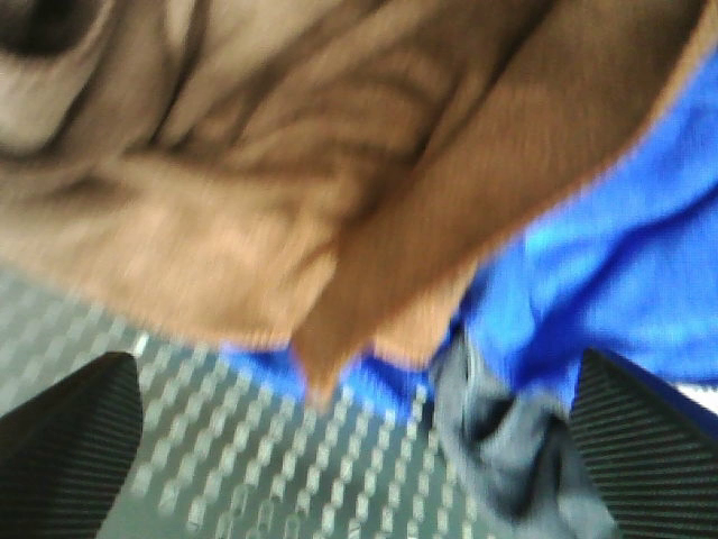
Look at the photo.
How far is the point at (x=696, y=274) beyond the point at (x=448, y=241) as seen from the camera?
The point at (x=696, y=274) is 2.9 cm farther back.
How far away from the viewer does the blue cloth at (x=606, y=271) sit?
17.7 cm.
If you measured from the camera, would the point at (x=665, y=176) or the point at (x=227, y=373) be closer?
The nearer one is the point at (x=665, y=176).
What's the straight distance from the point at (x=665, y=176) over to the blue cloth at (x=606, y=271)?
3.3 cm or so.
